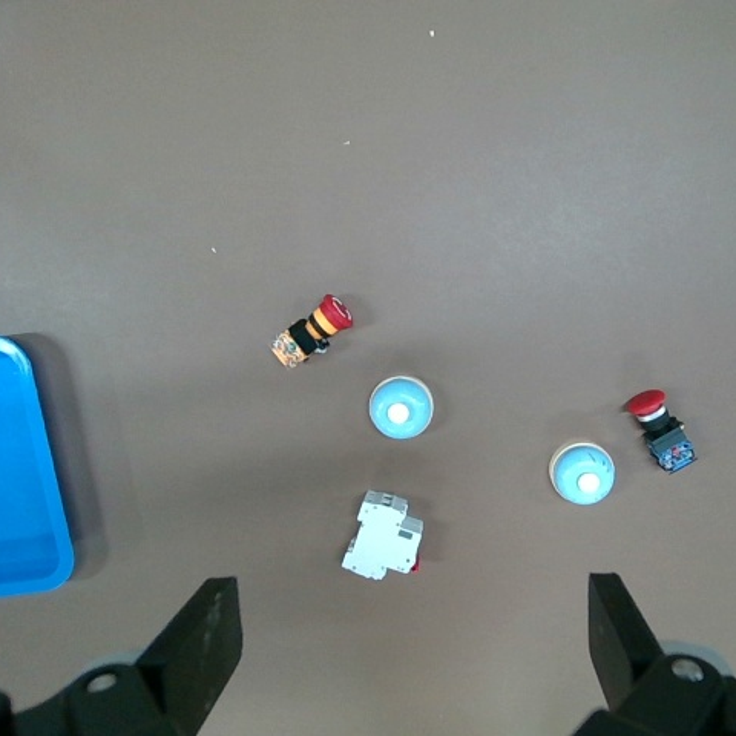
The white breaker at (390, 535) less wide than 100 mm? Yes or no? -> Yes.
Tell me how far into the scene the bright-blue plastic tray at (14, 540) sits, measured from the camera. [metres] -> It's 0.62 m away.
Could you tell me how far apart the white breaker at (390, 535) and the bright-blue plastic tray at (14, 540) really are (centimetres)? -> They're about 40 cm apart.
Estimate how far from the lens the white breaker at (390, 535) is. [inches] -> Looks like 23 in.
